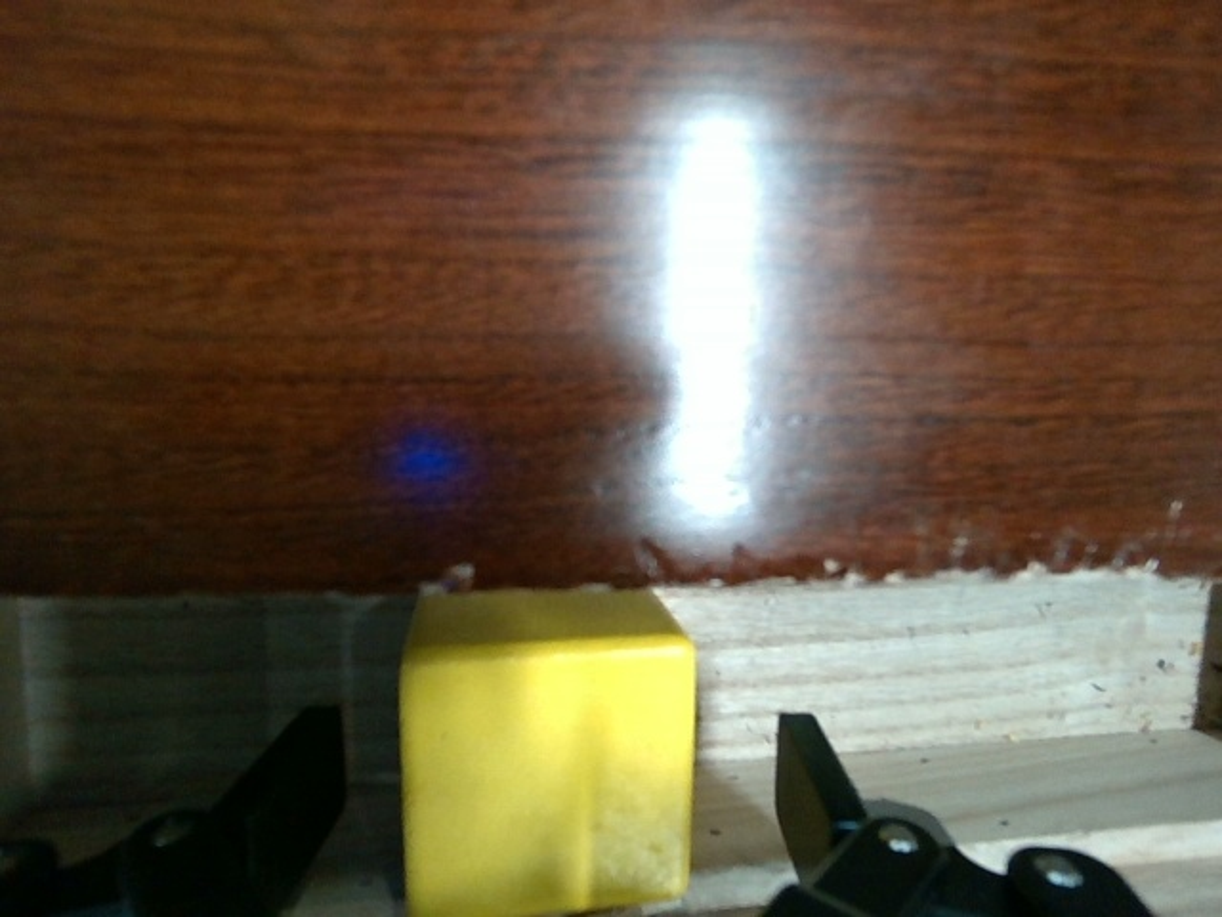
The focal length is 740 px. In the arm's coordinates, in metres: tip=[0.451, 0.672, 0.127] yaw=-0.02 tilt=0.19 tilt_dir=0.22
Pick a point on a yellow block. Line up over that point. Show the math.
Yellow block: pixel (543, 747)
Going straight down, the gripper lands at: (567, 730)
Offset right in the picture ≈ -0.008 m
Offset up in the picture ≈ 0.014 m (measured parallel to the ground, though from here the point appears below the landing spot)
Picture right, in the arm's axes = (cos(yaw), sin(yaw)) = (cos(-0.02), sin(-0.02)) = (1.000, -0.020)
Picture up, in the arm's axes = (-sin(yaw), cos(yaw)) = (0.020, 1.000)
Move = offset right × picture right + offset up × picture up = -0.008 × (1.000, -0.020) + 0.014 × (0.020, 1.000) = (-0.008, 0.014) m
Goal = tip + move = (0.451, 0.672) + (-0.008, 0.014) = (0.443, 0.686) m
Distance to move = √((-0.008)² + 0.014²) = 0.016 m
Lined up before the move (within 0.02 m)? 0.016 < 0.02, so yes
